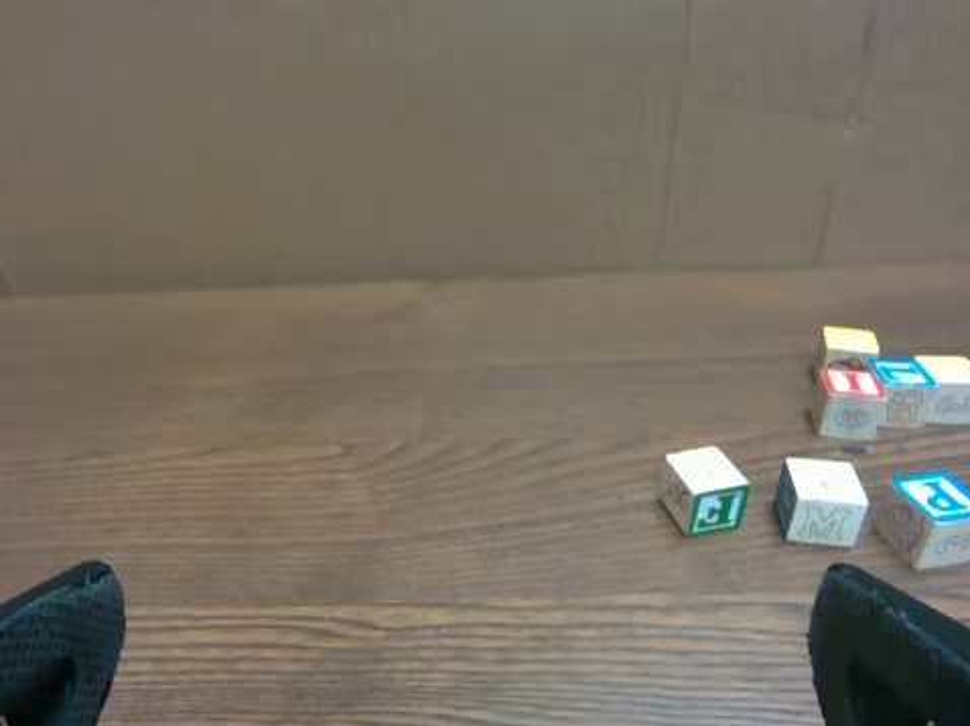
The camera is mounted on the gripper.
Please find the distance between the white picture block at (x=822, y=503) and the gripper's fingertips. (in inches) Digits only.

10.5

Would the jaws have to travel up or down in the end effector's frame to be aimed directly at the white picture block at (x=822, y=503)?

down

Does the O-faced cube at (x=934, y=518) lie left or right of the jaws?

right

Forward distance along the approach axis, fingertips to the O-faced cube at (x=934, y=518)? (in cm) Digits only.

15.7

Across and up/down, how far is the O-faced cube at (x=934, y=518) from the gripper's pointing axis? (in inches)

right 8.2 / down 4.4

